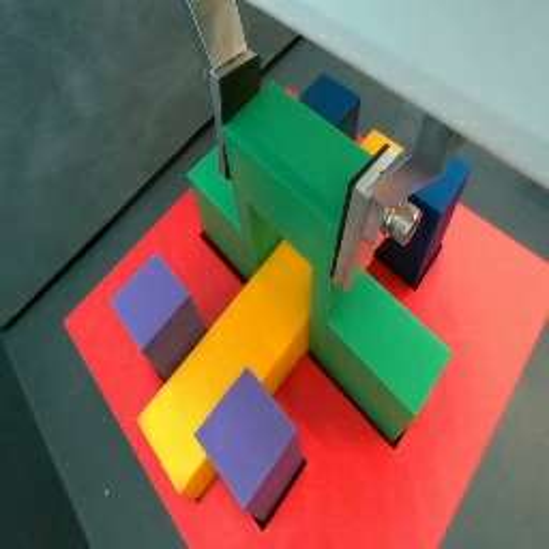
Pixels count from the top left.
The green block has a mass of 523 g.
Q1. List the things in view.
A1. Gripper fingers, green block, yellow bar, purple blocks, dark blue blocks, red board, dark grey surface

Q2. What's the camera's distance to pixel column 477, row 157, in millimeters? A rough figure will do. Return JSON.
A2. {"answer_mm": 309}

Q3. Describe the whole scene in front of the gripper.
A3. A metal gripper with two dark-padded fingers is closed around the raised part of a green block. The green block straddles a long yellow bar on a red board, with purple blocks on one side and dark blue blocks on the other. The board rests on a dark grey surface.

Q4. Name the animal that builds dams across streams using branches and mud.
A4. Beaver

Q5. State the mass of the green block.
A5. 523 g

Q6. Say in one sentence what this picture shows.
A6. A gripper is holding a green arch-like block that sits over a yellow bar on a red board with purple and dark blue blocks around it.

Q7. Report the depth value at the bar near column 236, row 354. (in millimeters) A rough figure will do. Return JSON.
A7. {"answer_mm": 174}

